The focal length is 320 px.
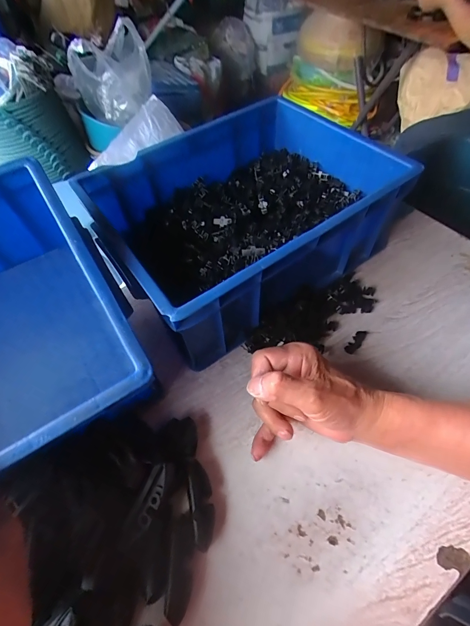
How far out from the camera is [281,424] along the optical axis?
30.4 centimetres

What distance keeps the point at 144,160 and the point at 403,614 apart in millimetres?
531

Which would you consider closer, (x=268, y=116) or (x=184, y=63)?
(x=268, y=116)

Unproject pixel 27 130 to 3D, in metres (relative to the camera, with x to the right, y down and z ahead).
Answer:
(-0.691, -0.608, 1.079)

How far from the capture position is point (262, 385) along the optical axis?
273mm

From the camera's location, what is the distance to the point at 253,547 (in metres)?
0.282

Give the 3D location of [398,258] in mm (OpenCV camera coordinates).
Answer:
(232, -78, 461)

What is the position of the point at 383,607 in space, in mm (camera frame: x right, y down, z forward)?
(117, 233, 256)

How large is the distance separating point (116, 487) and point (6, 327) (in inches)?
9.56

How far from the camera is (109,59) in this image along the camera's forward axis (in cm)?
111.5

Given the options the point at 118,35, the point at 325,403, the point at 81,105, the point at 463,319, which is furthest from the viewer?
the point at 81,105

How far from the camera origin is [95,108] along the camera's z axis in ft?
4.026

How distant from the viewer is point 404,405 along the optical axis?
11.04 inches

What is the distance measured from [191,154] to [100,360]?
1.003 feet

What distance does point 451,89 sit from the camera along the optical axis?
3.770ft

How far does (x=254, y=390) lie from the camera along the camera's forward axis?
0.277 m

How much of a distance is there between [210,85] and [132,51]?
112.4cm

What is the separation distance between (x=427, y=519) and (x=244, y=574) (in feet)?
0.549

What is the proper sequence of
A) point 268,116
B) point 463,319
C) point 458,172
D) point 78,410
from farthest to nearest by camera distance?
point 458,172, point 268,116, point 463,319, point 78,410

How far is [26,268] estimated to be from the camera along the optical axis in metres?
0.406

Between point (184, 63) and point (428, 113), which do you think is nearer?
point (428, 113)

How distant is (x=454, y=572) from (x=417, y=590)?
0.034 meters

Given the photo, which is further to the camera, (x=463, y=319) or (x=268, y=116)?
(x=268, y=116)
